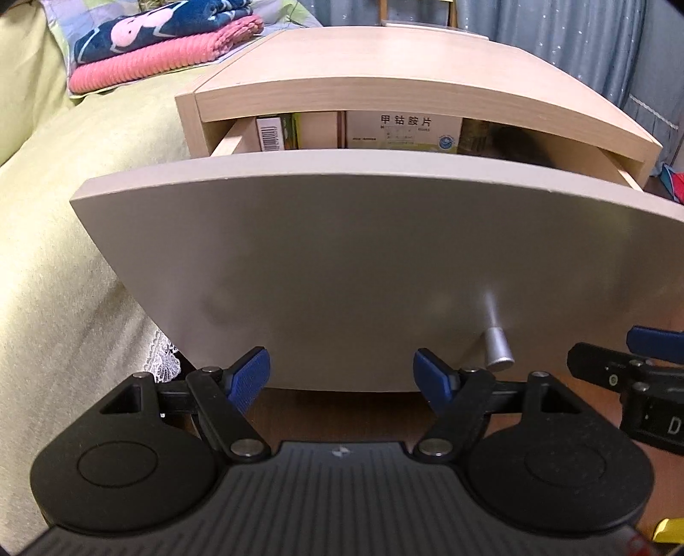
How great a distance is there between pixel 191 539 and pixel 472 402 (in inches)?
3.00

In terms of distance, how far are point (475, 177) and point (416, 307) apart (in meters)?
0.060

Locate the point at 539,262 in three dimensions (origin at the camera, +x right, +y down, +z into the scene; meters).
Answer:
(0.073, -0.010, 0.105)

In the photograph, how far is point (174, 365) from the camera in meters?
0.252

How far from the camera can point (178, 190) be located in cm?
8.3

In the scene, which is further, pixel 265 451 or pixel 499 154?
pixel 499 154

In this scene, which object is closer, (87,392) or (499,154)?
(87,392)

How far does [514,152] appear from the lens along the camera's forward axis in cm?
30.7

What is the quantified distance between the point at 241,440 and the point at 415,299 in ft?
0.263

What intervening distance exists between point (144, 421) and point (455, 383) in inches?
3.72

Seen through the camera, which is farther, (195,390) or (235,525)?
(195,390)

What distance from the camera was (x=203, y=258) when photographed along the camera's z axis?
10.8cm

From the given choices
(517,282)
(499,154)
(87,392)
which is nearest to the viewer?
(517,282)

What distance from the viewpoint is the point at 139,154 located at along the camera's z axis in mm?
357

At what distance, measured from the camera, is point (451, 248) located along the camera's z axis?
0.323ft

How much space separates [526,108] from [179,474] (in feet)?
0.731

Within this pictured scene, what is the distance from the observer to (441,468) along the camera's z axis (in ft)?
0.176

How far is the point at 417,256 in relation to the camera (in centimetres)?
10.1

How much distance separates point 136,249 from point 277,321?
6.7 centimetres

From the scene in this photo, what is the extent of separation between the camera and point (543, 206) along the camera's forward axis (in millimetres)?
79

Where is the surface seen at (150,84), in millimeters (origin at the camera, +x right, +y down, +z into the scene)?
(-429, -449, 502)

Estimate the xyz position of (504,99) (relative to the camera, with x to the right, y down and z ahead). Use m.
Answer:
(0.091, -0.109, 0.144)

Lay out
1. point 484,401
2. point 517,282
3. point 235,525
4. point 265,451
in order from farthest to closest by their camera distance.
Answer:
point 517,282 > point 484,401 > point 265,451 > point 235,525
